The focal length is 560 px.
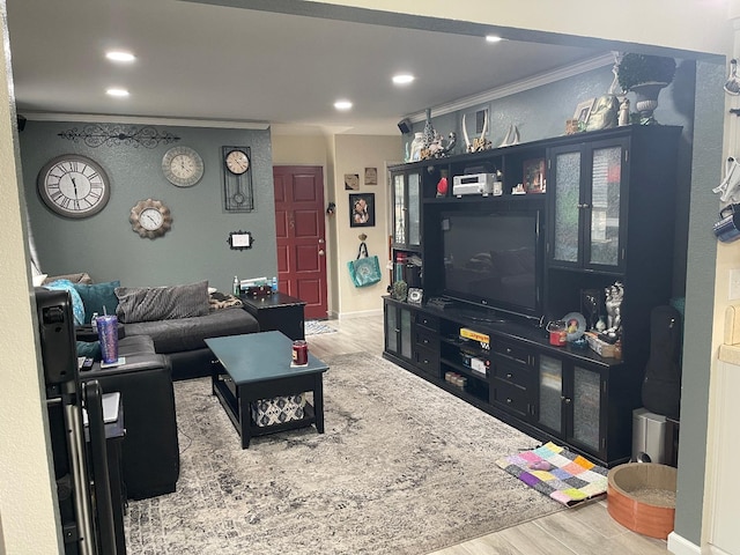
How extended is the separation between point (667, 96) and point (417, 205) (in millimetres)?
2317

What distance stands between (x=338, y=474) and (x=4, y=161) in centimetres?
255

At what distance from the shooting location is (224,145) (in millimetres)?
6062

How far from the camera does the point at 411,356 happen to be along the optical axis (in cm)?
513

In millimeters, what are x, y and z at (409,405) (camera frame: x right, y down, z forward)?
(305, 978, 4281)

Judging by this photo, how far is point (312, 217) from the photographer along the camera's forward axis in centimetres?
761

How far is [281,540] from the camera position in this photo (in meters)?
2.55

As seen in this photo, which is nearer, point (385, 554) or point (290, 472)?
point (385, 554)

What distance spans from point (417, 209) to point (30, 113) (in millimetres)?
3744

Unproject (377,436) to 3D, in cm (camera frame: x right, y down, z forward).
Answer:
(5, 105, 369)

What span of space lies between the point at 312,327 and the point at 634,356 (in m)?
4.68

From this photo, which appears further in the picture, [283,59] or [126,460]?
[283,59]

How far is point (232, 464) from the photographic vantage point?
10.9 ft

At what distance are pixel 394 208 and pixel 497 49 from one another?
2293 mm

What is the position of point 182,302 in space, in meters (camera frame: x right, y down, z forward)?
(-1.81, 0.24, 5.39)

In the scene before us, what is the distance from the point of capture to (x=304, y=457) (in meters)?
3.41

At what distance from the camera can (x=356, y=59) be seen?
11.6ft

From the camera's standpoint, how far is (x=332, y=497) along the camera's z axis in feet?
9.61

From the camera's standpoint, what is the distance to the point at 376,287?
780 cm

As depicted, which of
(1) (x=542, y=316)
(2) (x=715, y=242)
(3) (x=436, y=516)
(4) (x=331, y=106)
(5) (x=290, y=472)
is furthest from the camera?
(4) (x=331, y=106)

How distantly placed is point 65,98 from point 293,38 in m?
2.68

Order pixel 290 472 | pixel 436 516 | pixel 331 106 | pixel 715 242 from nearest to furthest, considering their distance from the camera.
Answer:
pixel 715 242 < pixel 436 516 < pixel 290 472 < pixel 331 106

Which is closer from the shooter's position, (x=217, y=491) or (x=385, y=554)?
(x=385, y=554)
